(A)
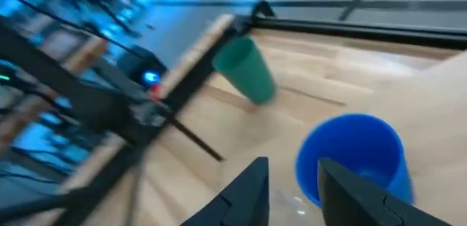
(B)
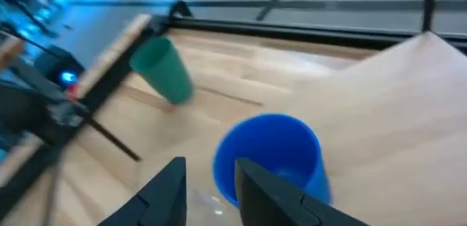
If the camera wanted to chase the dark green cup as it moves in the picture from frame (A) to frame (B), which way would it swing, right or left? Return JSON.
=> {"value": "left"}
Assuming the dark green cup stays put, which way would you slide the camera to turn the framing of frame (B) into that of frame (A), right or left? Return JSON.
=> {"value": "left"}
